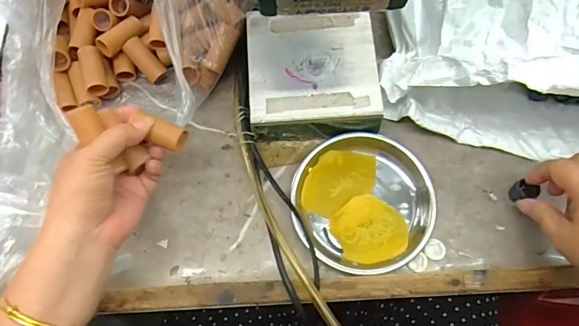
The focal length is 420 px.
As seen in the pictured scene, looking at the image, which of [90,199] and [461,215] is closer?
[90,199]

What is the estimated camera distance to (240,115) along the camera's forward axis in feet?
1.38

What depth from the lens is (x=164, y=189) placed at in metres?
0.41

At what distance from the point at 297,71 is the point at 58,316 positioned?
27.4cm

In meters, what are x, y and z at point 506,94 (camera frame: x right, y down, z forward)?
(0.221, -0.070, 0.424)

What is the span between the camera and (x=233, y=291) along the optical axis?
0.35 meters

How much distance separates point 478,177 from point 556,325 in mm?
392

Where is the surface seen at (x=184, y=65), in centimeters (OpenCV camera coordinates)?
(-10.1, -9.3, 40.0)

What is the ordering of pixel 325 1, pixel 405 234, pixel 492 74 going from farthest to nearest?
pixel 405 234
pixel 492 74
pixel 325 1

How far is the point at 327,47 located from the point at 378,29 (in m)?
0.10

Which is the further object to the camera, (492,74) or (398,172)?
(398,172)

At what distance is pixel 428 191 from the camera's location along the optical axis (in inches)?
15.32

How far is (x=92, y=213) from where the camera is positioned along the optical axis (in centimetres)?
30.1

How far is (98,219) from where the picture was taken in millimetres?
304

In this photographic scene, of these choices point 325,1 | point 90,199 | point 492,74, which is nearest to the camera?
point 325,1

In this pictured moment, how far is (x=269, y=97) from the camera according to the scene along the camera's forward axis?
38.6cm

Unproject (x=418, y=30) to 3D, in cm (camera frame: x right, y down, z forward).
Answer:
(12.8, -13.1, 41.2)

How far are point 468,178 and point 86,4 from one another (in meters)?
0.41

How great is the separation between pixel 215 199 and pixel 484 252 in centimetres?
25.9

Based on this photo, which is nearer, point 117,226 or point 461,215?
point 117,226

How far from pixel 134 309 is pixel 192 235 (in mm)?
80

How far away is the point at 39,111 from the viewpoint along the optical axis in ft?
1.34

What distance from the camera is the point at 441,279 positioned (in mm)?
356
